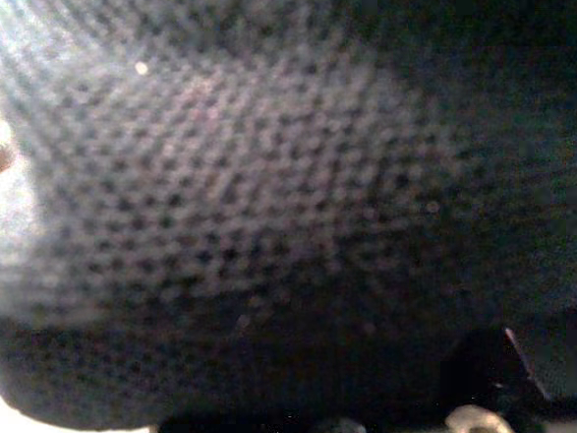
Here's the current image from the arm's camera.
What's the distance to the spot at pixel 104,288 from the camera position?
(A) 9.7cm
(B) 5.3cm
(B) 5.3cm
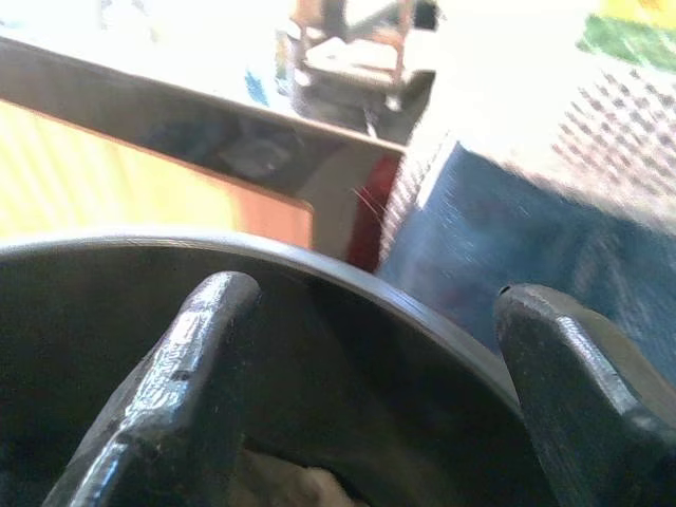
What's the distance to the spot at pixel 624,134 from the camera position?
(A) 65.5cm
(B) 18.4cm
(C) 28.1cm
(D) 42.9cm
(B) 18.4cm
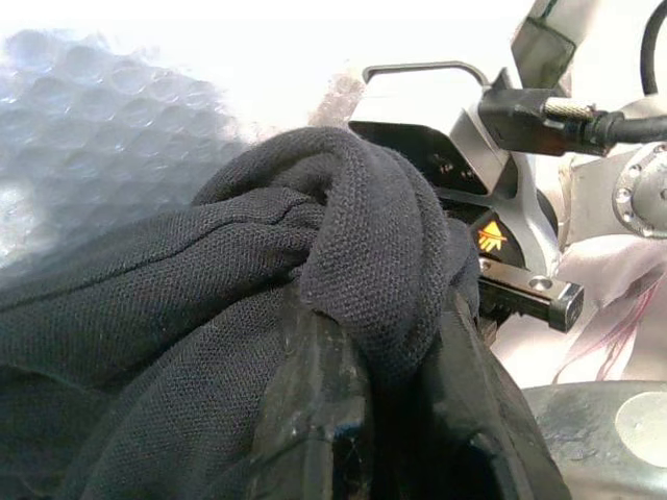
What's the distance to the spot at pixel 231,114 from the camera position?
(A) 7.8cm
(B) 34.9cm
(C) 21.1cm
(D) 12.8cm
(D) 12.8cm
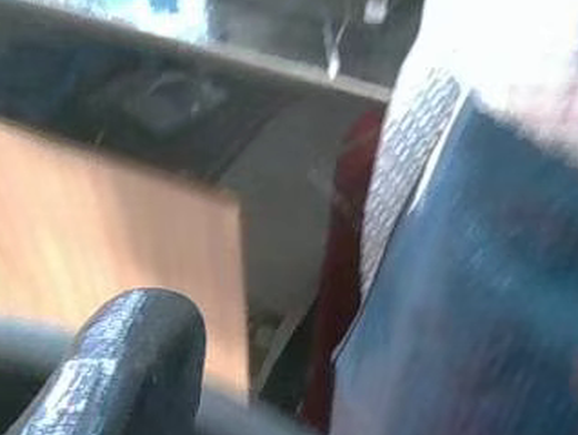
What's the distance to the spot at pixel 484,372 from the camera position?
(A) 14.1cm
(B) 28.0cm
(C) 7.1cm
(B) 28.0cm
